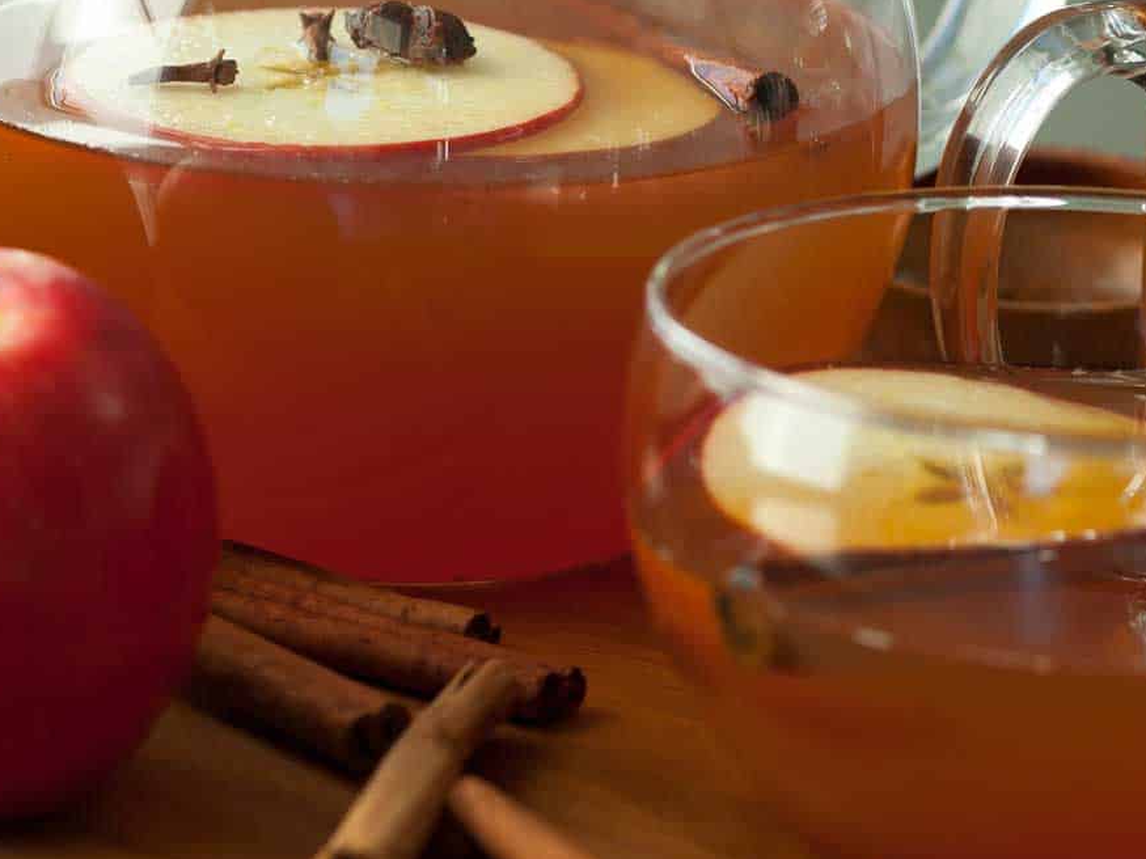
the floating apple slice @ (947,468) vs the glass carafe nearer: the floating apple slice
